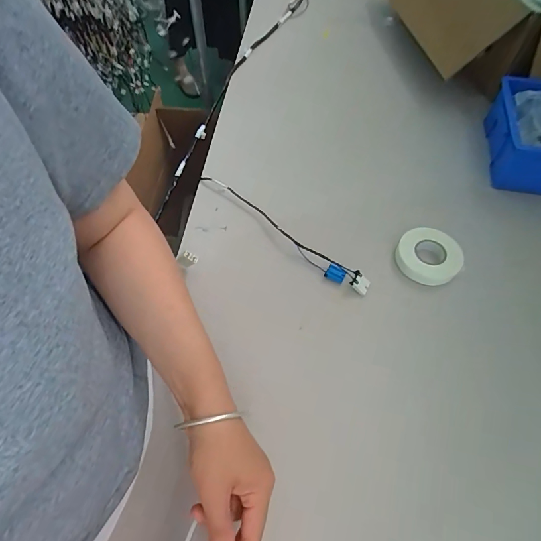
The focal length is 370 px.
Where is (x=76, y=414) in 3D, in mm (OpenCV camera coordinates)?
(-110, 81, 212)

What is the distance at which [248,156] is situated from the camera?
1.36m

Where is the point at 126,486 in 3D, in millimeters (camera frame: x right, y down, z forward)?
(-137, 207, 358)

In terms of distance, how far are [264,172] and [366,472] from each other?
3.568ft

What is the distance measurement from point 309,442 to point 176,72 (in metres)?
1.73

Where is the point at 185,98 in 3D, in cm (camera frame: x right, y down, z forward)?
(-42.4, -85.6, 186.0)

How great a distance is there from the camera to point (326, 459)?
0.51 meters

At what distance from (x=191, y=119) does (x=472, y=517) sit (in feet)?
3.59

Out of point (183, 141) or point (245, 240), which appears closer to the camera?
point (245, 240)

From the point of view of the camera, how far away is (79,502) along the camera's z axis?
27.5 cm

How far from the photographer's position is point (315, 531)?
0.48 meters

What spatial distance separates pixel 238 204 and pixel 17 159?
0.41 meters

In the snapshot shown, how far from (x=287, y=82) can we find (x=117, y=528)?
1.09 m

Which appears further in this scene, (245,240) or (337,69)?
(337,69)

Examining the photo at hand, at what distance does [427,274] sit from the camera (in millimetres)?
510

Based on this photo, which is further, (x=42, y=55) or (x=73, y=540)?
(x=73, y=540)

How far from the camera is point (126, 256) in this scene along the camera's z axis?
0.34m

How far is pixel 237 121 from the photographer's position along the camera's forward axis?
4.221 ft

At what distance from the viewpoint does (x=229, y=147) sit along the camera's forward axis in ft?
4.50

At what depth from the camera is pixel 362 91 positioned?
1.00m

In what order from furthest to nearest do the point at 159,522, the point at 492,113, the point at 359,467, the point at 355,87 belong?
the point at 355,87, the point at 492,113, the point at 359,467, the point at 159,522

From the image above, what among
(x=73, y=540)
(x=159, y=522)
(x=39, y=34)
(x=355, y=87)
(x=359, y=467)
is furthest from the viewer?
(x=355, y=87)

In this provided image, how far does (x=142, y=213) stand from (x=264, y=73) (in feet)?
2.89
